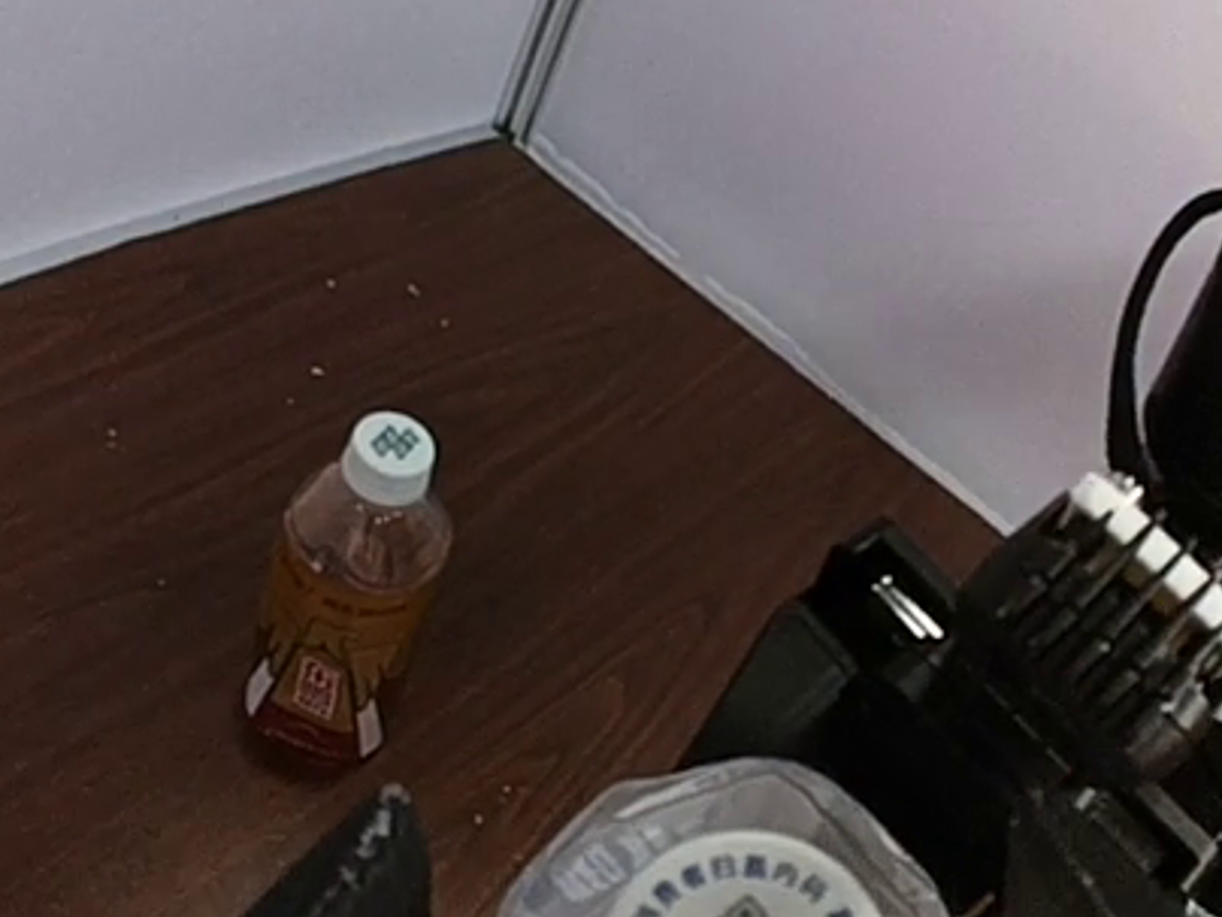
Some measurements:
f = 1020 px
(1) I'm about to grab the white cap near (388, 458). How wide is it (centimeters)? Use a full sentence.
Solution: The real width of the white cap near (388, 458) is roughly 3.1 centimeters.
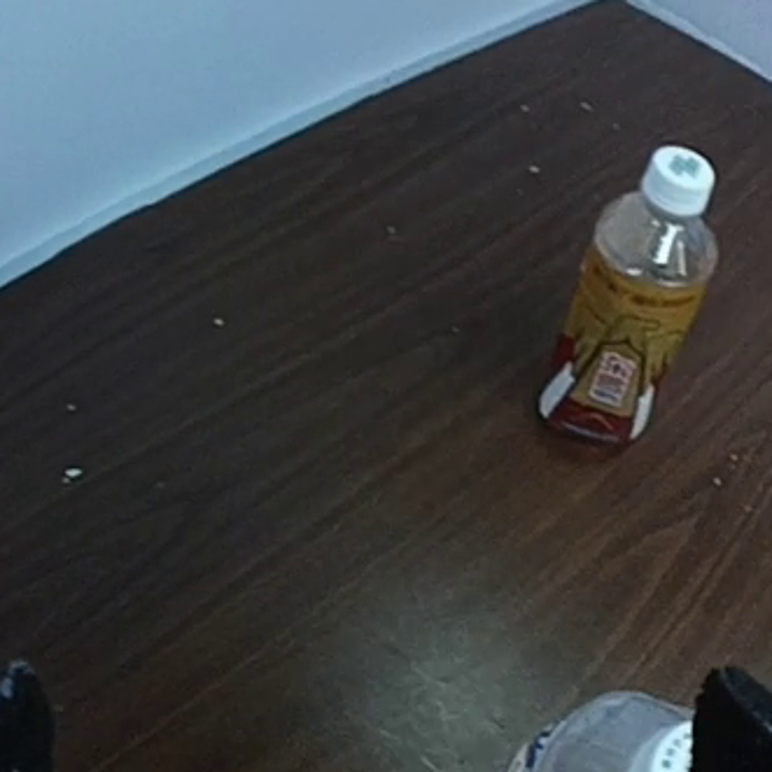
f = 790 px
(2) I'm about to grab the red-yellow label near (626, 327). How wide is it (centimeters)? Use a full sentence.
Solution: The real width of the red-yellow label near (626, 327) is roughly 5.8 centimeters.
